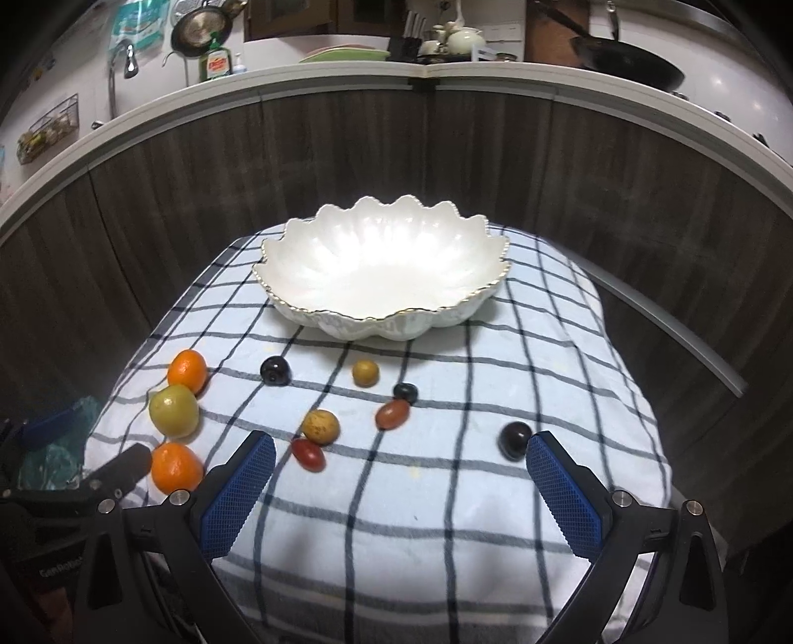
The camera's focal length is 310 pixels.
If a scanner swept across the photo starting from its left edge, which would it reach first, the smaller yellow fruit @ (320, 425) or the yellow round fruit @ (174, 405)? the yellow round fruit
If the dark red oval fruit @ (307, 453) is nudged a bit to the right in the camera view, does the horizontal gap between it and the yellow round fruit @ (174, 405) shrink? no
